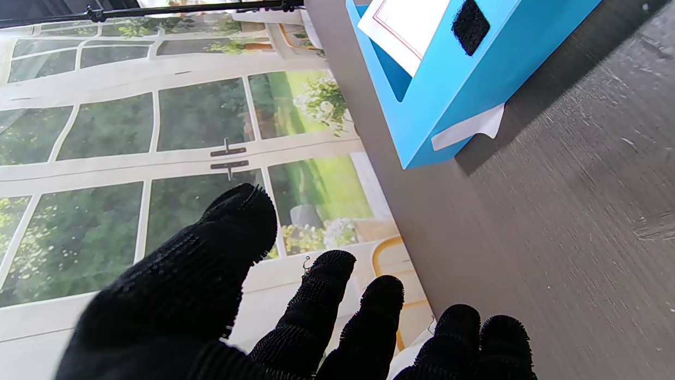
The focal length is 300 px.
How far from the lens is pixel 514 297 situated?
0.271 m

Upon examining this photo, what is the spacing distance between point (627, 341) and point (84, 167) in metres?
0.718

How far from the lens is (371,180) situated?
58.6cm

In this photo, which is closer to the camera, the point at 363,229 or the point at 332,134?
the point at 363,229

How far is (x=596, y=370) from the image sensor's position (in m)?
0.201

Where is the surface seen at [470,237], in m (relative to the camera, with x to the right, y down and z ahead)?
(0.144, 0.051, 0.323)

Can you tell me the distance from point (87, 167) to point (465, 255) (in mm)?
622

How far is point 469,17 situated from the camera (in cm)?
17.4

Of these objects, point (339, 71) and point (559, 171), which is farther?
point (339, 71)

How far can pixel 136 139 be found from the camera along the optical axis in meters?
0.571

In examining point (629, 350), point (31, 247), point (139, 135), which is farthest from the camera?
point (139, 135)

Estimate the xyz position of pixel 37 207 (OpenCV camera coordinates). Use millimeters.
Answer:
(-470, 27, 454)

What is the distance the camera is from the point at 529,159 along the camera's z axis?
0.229 m

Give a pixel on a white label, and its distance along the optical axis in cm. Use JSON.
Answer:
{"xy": [469, 127], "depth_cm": 26.2}

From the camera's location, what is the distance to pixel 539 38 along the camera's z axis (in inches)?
6.94

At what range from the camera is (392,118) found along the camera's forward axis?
0.316 metres

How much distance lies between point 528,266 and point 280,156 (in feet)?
1.495

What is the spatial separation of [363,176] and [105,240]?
1.449 ft
